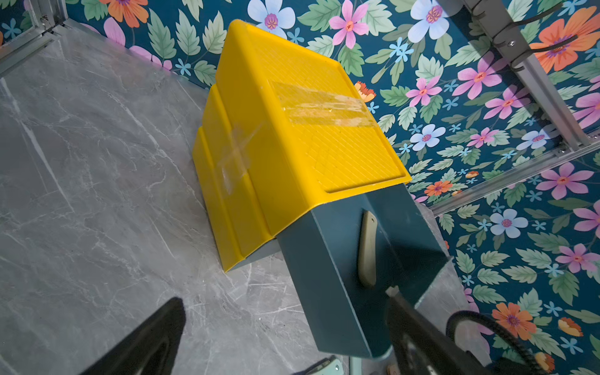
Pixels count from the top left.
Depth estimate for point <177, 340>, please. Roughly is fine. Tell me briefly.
Depth: 9 cm.
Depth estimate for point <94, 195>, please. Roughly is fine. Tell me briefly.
Depth: 27 cm.
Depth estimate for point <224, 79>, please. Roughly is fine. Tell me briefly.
Depth: 24 cm.
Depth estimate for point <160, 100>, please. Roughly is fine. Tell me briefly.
Depth: 40 cm.
